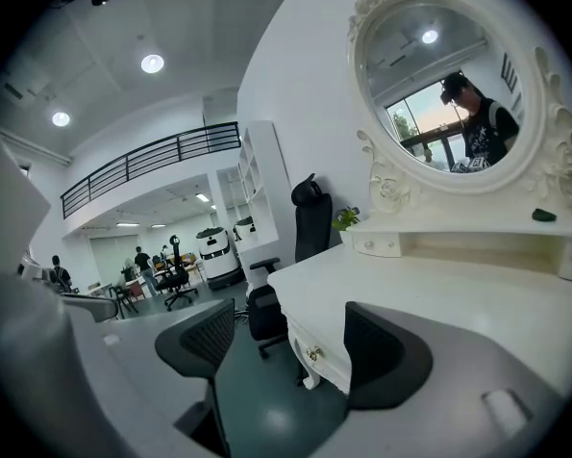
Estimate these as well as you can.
Give me the depth of the little drawer at 380,244. (in cm)
Answer: 37.1 cm.
How far from the surface at 293,221 is the little drawer at 380,244? (in cm)
Answer: 96.3 cm.
I'm wondering how far the surface at 301,169 is from the surface at 252,346. (in cm)
Answer: 145.6 cm.
Which has the lower depth value, the surface at 424,198 or the surface at 252,346?
Answer: The surface at 424,198.
Next, the distance between the surface at 198,293 and the surface at 231,286. (in cm)
Answer: 68.5 cm.
Which is nearer in depth, the surface at 293,221 or the surface at 301,169?
Answer: The surface at 301,169.
